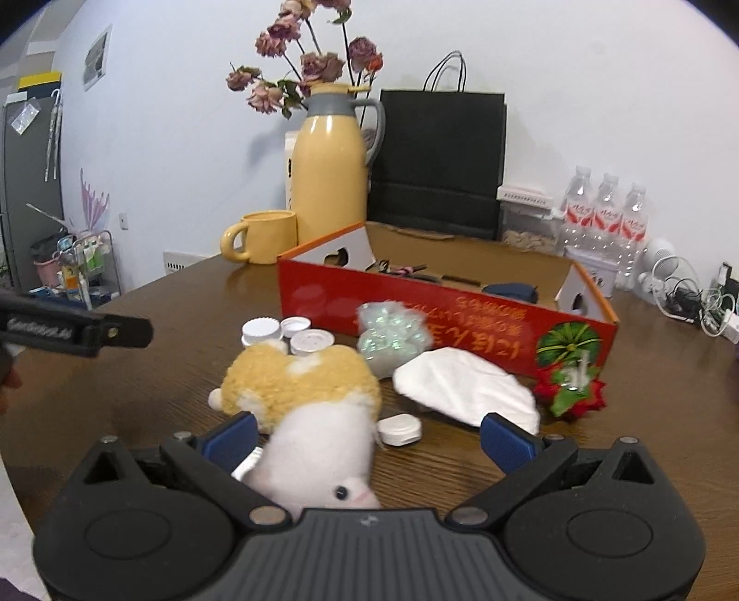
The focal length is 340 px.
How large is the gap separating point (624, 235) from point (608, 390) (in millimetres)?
436

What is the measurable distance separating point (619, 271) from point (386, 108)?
0.57 meters

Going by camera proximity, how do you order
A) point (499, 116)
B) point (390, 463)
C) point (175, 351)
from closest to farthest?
point (390, 463) < point (175, 351) < point (499, 116)

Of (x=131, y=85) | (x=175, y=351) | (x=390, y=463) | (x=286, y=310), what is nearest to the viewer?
(x=390, y=463)

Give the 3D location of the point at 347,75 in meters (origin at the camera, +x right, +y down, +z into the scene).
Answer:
(-0.047, -0.531, 0.561)

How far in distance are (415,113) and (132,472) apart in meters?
0.68

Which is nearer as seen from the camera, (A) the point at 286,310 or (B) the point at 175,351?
(B) the point at 175,351

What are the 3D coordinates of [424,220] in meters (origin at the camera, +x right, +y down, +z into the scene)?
(0.104, -0.216, 0.629)

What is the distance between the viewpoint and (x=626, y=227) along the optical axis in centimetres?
50.8

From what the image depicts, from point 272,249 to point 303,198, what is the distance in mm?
106

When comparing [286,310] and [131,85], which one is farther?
[131,85]

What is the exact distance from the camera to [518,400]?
0.24 metres

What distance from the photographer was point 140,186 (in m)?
1.13

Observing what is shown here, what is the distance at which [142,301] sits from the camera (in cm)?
40.5

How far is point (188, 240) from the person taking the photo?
111.4 cm

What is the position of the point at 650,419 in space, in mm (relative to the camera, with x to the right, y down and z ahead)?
(258, 80, 230)

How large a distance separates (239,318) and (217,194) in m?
0.81

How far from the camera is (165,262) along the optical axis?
1.23 m

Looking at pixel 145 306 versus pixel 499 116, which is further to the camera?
pixel 499 116

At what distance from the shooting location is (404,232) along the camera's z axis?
1.625 feet

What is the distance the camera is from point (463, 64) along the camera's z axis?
1.726ft

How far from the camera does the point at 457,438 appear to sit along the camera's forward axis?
8.82 inches

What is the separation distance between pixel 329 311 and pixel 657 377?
14.93 inches
